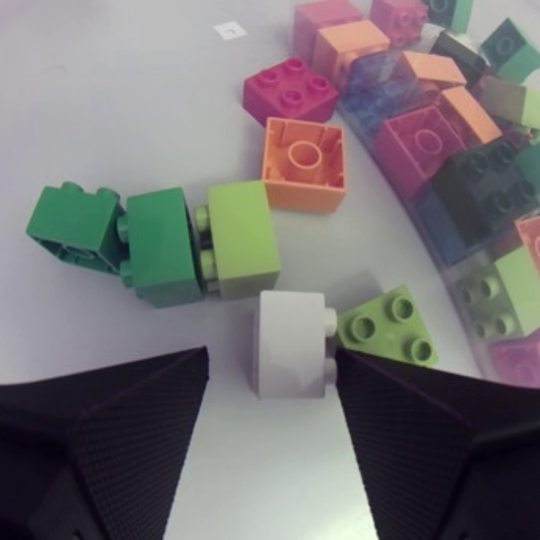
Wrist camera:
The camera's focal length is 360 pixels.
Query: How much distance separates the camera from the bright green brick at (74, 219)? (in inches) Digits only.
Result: 4.0
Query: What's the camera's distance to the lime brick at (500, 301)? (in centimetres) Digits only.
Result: 11.8
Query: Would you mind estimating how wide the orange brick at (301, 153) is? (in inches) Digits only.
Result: 1.2
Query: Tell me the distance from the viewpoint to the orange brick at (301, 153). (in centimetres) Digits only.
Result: 13.5
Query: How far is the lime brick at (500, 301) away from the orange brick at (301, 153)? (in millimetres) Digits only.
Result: 98
